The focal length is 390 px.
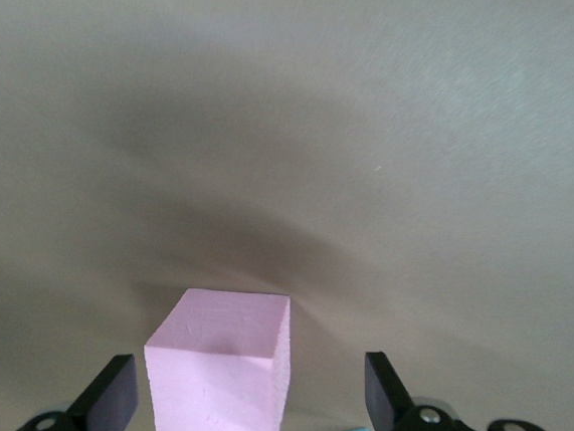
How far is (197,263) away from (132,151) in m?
0.074

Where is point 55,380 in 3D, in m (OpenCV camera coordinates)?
(-0.165, 0.118, 0.270)

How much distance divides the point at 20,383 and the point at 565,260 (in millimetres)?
359

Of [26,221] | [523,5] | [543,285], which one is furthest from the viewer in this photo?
[26,221]

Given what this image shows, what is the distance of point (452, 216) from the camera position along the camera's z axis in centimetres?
20.2

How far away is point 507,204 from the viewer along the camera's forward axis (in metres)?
0.197

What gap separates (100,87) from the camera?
0.671ft

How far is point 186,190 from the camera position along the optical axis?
21.5cm

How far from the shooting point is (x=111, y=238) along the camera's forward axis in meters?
0.230

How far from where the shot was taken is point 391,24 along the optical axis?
0.180 m

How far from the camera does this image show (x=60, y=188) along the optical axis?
225mm

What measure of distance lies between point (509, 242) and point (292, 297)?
0.119 metres

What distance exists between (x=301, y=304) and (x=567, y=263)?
0.141 metres

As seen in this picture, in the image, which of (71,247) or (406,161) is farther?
(71,247)

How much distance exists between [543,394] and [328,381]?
4.84 inches

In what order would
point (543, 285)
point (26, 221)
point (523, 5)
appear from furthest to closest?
point (26, 221), point (543, 285), point (523, 5)

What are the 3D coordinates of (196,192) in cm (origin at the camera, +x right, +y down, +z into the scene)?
(-5.0, -1.3, 21.5)

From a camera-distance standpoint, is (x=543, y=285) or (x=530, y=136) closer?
(x=530, y=136)

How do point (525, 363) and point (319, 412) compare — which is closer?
point (525, 363)

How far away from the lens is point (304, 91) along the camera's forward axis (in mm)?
193

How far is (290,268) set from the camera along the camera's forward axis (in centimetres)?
22.2

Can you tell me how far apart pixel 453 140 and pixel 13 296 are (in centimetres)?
28.6

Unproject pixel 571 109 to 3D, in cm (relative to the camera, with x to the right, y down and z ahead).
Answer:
(13.1, -4.9, 18.1)
